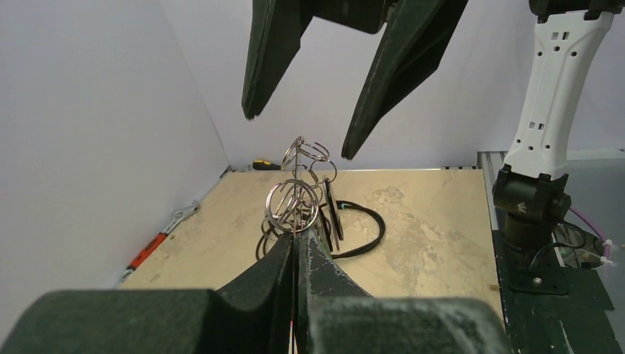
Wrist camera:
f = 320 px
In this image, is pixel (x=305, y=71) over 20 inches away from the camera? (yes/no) yes
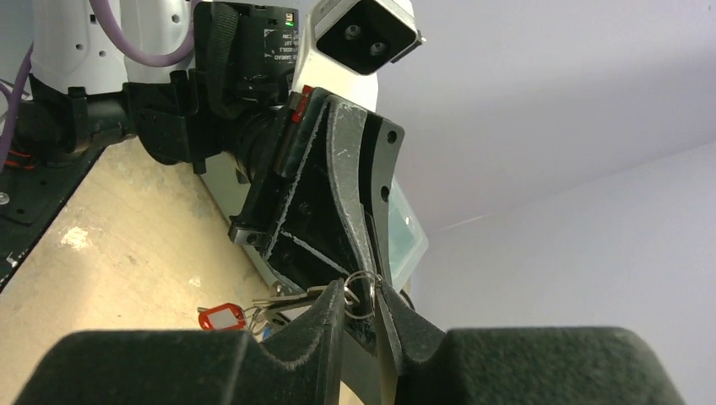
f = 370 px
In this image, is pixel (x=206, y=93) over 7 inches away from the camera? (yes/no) yes
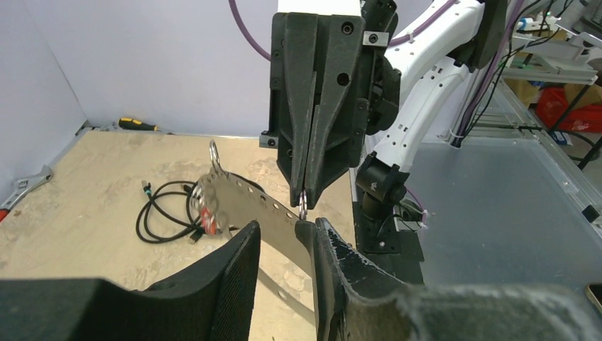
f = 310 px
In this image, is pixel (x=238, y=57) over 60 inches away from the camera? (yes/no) no
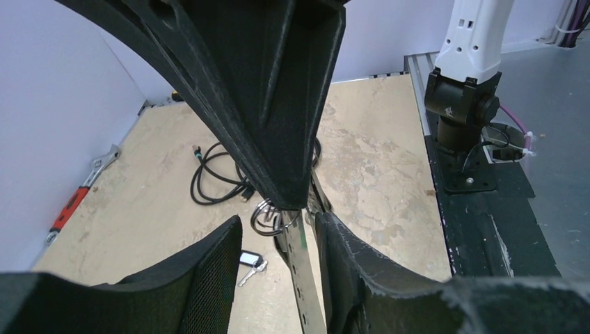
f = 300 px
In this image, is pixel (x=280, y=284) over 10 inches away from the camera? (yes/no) yes
